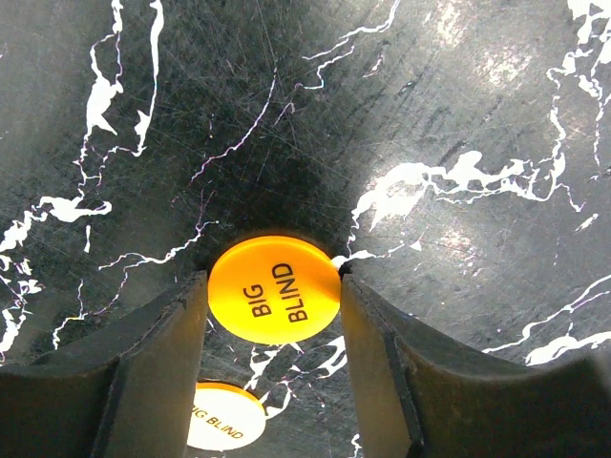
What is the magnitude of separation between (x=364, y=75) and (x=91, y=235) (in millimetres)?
101

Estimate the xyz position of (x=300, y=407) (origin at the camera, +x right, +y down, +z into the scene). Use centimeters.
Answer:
(-0.3, 8.3, 19.0)

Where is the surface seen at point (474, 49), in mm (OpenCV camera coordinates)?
(44, -47, 112)

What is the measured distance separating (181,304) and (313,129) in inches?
2.42

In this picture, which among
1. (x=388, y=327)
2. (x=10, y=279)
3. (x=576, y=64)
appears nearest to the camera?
(x=388, y=327)

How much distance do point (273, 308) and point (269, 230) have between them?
0.031 metres

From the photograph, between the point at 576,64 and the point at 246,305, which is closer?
the point at 576,64

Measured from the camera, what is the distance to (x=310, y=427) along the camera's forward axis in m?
0.199

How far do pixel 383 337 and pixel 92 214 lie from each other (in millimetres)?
100

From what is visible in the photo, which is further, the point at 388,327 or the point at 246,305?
the point at 246,305

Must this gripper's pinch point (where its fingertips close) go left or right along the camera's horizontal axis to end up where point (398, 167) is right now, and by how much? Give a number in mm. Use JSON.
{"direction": "right", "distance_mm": 40}

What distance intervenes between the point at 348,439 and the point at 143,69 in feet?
0.619

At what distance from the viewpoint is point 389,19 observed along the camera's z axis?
106mm

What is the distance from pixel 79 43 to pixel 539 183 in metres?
0.141

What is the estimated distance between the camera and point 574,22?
11.0 centimetres

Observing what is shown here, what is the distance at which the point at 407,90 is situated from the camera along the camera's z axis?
116 mm

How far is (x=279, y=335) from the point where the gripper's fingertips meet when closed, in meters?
0.023

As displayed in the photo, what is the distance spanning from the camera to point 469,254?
14.8 centimetres

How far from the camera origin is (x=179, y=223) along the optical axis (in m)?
0.134

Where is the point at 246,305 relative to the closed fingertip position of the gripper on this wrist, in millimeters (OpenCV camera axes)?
(-9, 9, -1)

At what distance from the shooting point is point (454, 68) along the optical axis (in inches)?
4.48

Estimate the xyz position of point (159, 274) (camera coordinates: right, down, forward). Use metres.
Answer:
(-0.052, 0.016, 0.145)

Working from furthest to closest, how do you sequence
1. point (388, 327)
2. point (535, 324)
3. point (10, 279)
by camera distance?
point (535, 324), point (10, 279), point (388, 327)

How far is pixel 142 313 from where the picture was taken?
0.326 feet

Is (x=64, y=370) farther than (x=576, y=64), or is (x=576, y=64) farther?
(x=576, y=64)

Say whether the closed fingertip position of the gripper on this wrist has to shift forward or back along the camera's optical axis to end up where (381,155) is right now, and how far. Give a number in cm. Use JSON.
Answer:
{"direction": "back", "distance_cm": 2.3}

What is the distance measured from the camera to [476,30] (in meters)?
0.109
